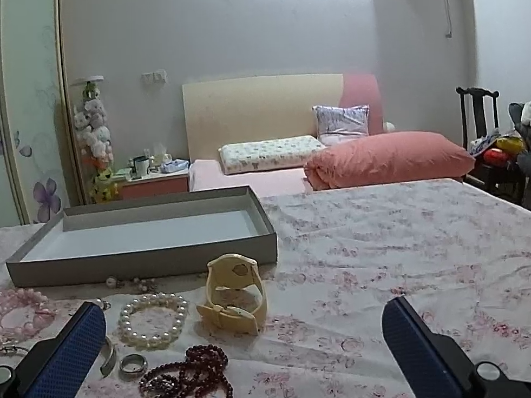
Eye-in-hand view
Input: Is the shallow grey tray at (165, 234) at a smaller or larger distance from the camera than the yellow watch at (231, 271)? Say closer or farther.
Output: Farther.
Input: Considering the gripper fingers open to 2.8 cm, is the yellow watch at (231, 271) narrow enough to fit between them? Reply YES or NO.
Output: NO.
